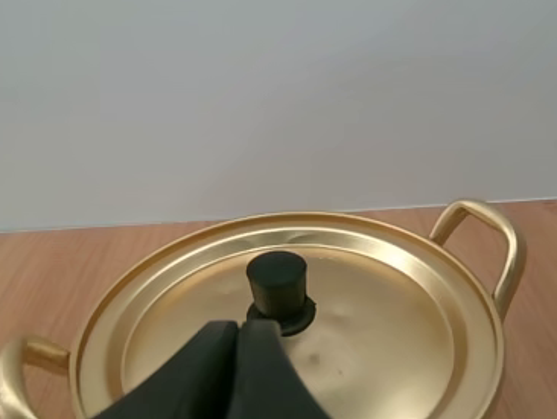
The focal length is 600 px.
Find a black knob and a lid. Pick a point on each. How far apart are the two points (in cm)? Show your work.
Black knob: pixel (276, 273), depth: about 22.3 cm
Lid: pixel (397, 349), depth: about 22.3 cm
Difference in the image plane: about 5.4 cm
Depth difference = 22.3 - 22.3 = 0.0 cm
Straight-line distance = sqrt(difference in the image plane^2 + depth difference^2) = sqrt(5.4^2 + 0.0^2) = 5.4 cm
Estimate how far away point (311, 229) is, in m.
0.292
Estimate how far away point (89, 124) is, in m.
0.402
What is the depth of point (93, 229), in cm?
43.8
